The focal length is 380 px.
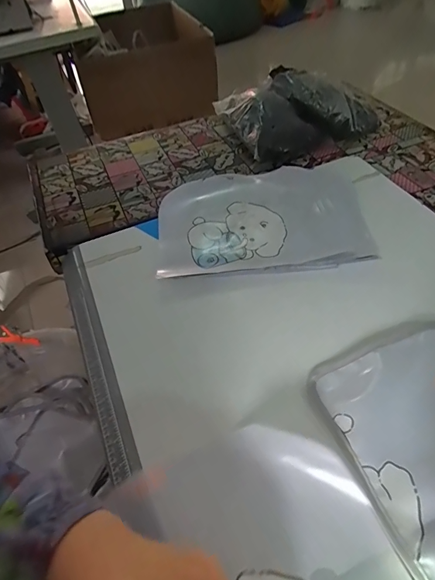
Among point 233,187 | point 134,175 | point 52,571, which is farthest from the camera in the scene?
point 134,175

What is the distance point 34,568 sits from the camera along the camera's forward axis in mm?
224

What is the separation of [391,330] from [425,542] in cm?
20.1

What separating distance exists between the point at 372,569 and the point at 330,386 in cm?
15.3

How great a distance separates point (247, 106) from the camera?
0.73 m

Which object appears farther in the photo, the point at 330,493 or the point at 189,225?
the point at 189,225

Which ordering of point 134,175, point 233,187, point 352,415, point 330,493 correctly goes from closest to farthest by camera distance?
point 330,493, point 352,415, point 233,187, point 134,175

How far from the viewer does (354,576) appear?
28.6 centimetres

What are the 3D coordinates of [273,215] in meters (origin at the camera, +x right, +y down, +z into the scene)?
(0.084, -0.112, 0.567)

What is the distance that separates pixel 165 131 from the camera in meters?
0.80

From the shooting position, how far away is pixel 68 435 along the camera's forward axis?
2.685ft

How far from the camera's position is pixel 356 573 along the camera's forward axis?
0.29 metres

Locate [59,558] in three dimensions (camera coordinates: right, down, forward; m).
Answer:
(-0.096, 0.162, 0.225)

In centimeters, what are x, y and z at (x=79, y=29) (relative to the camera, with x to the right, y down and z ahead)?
(-50.4, -95.5, 140.8)

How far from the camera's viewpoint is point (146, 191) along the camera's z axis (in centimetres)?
65.9

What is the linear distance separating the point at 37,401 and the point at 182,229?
22.37 inches

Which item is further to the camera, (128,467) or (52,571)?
(128,467)

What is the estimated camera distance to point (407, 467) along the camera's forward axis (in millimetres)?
333

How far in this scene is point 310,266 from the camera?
0.49 metres

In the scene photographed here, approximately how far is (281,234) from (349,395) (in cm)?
24.9

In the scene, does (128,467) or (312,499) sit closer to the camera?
(312,499)

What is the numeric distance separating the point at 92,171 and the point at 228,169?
0.827ft

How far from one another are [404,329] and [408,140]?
453 mm
